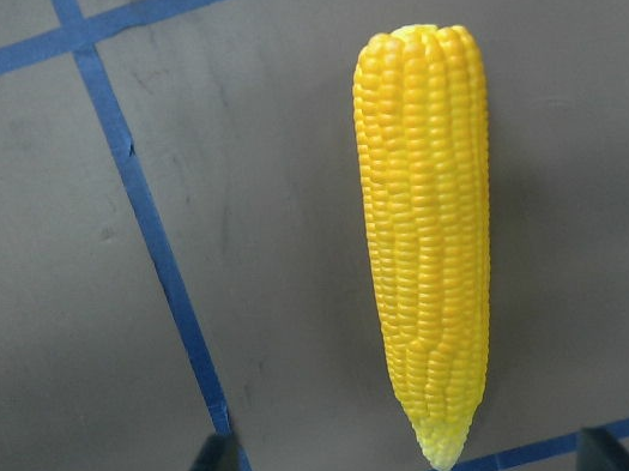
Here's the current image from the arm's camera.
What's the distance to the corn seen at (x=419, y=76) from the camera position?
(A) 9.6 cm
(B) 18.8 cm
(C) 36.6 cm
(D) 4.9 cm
(B) 18.8 cm

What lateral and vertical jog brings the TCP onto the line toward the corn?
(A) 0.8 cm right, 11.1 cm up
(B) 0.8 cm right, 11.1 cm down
(A) 0.8 cm right, 11.1 cm up

